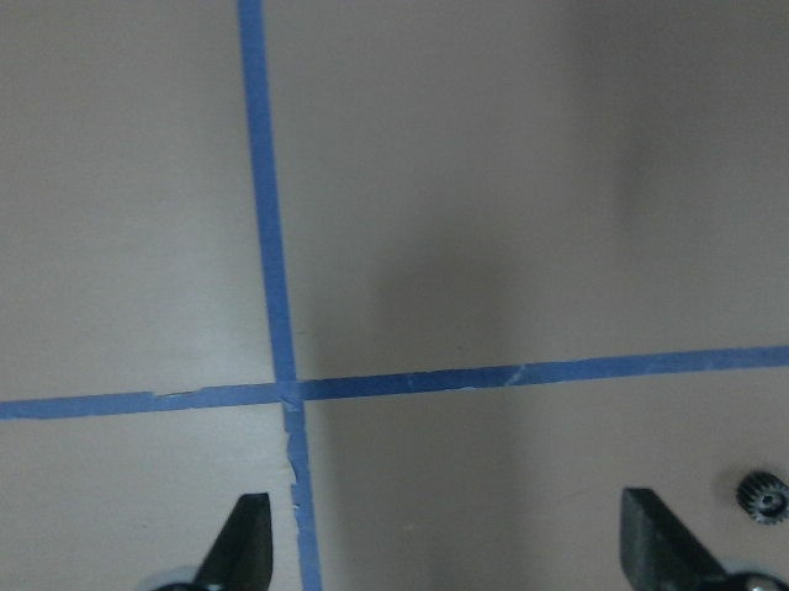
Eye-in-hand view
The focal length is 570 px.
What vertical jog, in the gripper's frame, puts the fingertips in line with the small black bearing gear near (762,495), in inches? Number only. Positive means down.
1.8

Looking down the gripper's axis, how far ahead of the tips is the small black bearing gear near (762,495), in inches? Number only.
4.0

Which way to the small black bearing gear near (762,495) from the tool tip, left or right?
right

